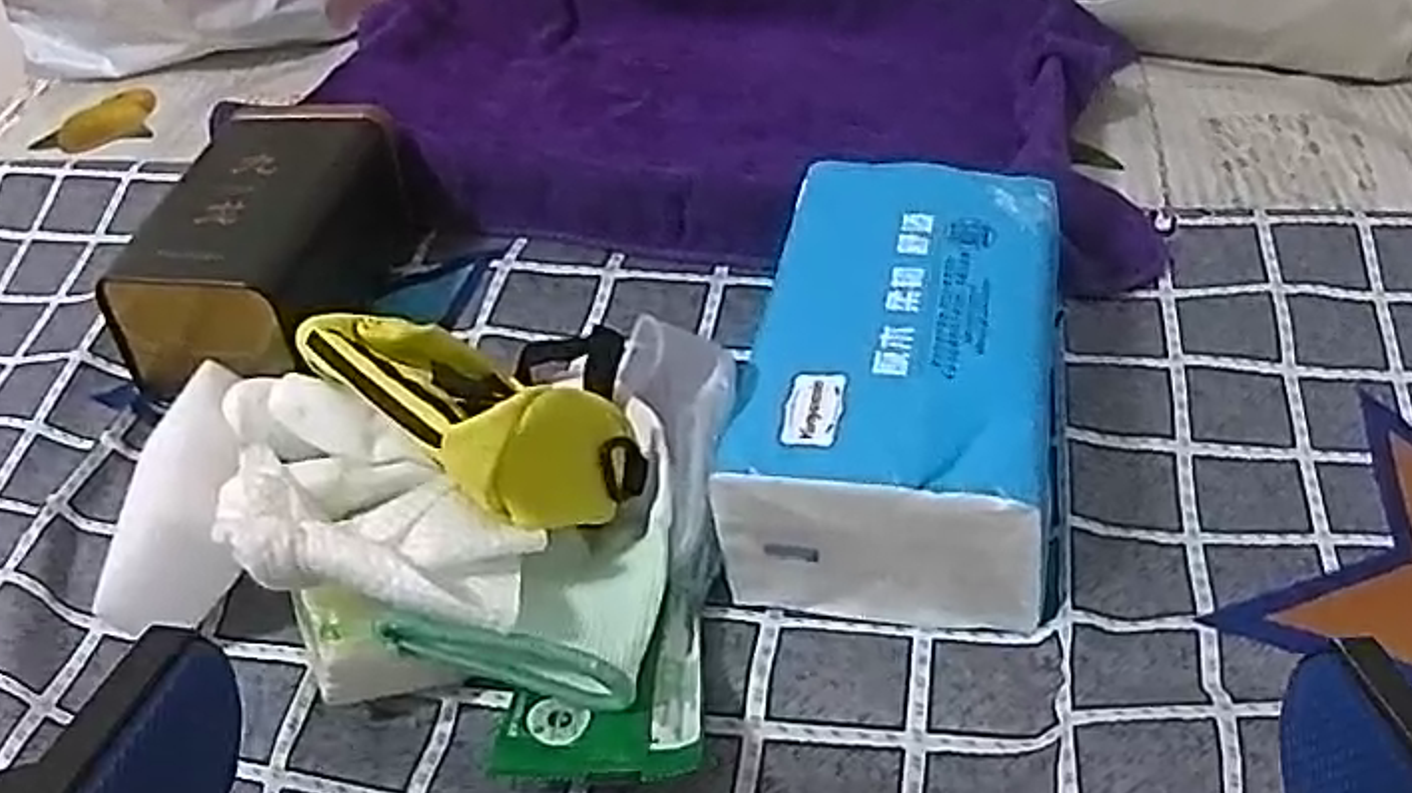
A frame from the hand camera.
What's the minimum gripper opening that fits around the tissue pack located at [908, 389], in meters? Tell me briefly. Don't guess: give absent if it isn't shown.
The real width of the tissue pack located at [908, 389] is roughly 0.088 meters.
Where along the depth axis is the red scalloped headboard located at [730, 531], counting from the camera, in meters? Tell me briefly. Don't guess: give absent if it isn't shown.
absent
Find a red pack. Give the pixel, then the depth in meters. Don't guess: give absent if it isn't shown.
absent
